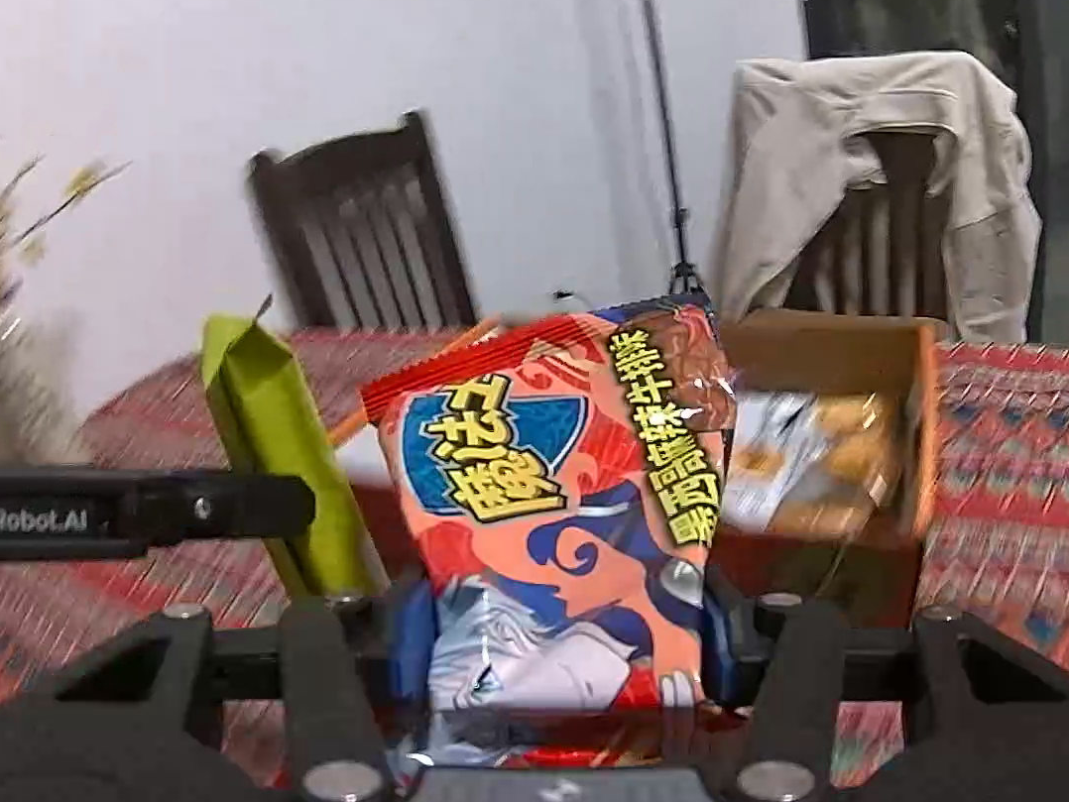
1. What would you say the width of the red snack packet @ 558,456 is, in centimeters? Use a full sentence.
Edge to edge, the red snack packet @ 558,456 spans 5.5 centimeters.
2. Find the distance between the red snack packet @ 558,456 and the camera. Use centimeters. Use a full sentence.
The red snack packet @ 558,456 sits 13.9 centimeters from the camera.
